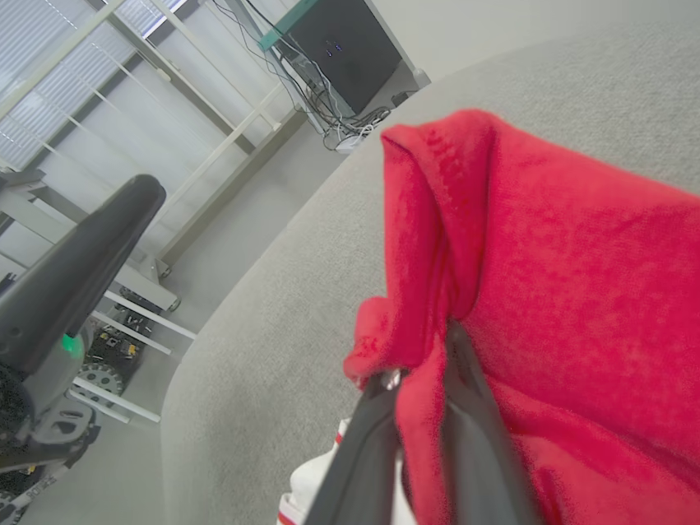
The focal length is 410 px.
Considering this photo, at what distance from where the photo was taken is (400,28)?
2.995ft

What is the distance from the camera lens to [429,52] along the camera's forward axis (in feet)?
3.01

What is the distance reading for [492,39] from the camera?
2.502 ft

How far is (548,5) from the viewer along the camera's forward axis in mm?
629
